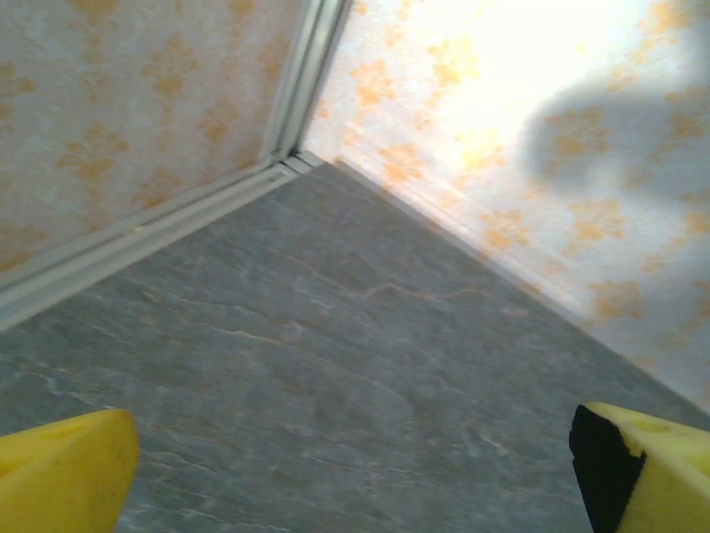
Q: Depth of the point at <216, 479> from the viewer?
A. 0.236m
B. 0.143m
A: A
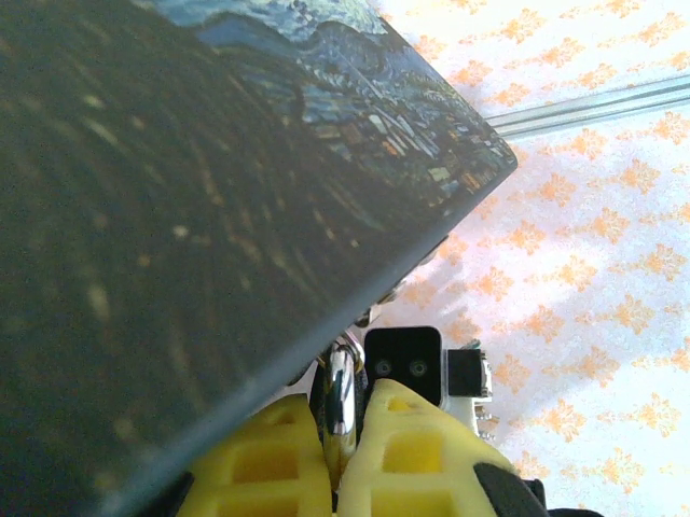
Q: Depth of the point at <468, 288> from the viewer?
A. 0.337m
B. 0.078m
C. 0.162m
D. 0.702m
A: D
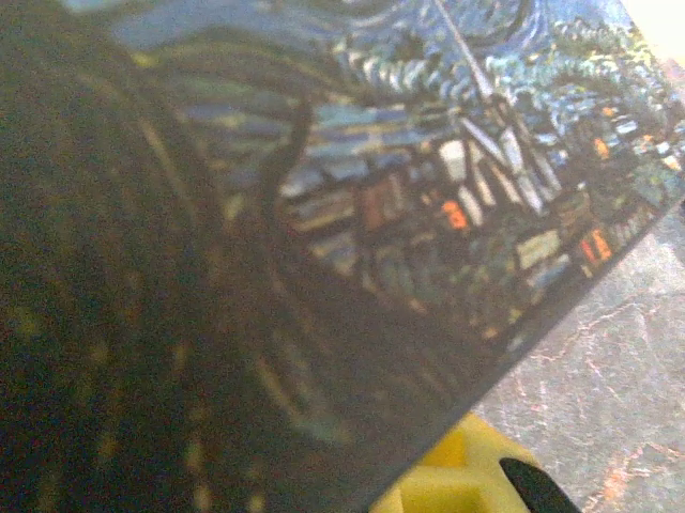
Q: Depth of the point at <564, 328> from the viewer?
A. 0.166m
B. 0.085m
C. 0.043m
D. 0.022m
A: A
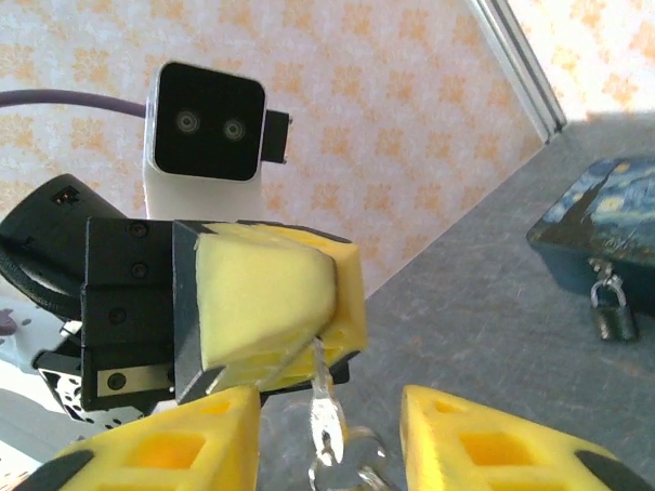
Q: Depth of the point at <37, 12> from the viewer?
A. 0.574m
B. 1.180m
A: A
